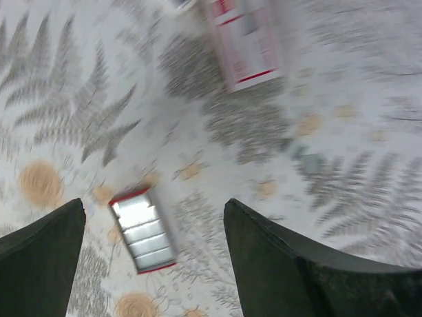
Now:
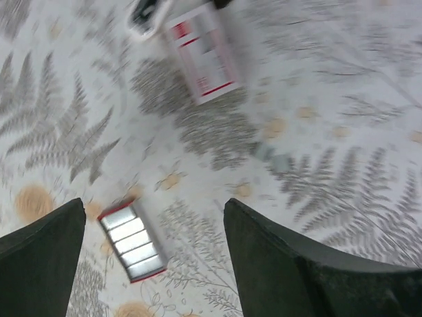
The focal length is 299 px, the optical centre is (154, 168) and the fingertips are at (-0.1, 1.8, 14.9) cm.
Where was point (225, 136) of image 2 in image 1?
[254, 129]
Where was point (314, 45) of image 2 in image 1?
[364, 38]
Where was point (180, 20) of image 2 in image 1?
out of view
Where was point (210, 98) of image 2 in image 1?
[245, 85]
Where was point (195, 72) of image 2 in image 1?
[233, 55]
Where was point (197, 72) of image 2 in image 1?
[236, 56]
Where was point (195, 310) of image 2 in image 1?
[201, 306]
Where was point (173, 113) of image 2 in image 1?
[202, 98]
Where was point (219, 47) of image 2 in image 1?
[263, 30]
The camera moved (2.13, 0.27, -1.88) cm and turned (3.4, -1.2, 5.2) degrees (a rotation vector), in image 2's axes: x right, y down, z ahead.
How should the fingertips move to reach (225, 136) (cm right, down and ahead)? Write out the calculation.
Same point in image 1: (254, 129)
Lens distortion: small
With the camera's turn undone = (254, 129) rotated by (-3.4, 1.2, -5.2) degrees = (257, 138)
Shift in x = 257 - 225 = 32 px
Pixels from centre = 257 - 154 = 103 px
Depth = (focal length × move right - pixels from centre × move ahead) / shift = (299 × 2.13 - 103 × (-1.88)) / 32 = (636.87 - (-193.64)) / 32 = 830.51 / 32 = 26.0 cm
Right of the camera = (x - centre x) × depth / focal length = (225 - 154) × 26.0 / 299 = 6.2 cm
Down from the camera = (y - centre y) × depth / focal length = (136 - 168) × 26.0 / 299 = -2.8 cm
From the fingertips = (right, down, depth) - fingertips = (6.2, -2.8, 26.0) - (-0.1, 1.8, 14.9) = (6.3, -4.6, 11.1) cm
Between the fingers? no
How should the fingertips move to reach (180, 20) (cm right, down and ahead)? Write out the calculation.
Same point in image 1: out of view, so can't triangulate
Depth ≈ 22.7 cm
Right of the camera ≈ 1.9 cm
Down from the camera ≈ -11.4 cm
From the fingertips = (right, down, depth) - fingertips = (1.9, -11.4, 22.7) - (-0.1, 1.8, 14.9) = (2.0, -13.2, 7.8) cm
Between the fingers? no
